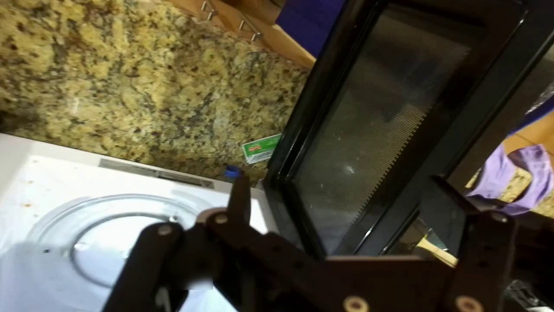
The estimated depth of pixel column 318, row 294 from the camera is 7.2 centimetres.
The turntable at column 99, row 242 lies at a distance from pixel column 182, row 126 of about 21.5 centimetres.
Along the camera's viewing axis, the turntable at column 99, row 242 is 47.7 centimetres out.
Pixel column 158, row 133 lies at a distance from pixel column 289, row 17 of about 32.6 centimetres.
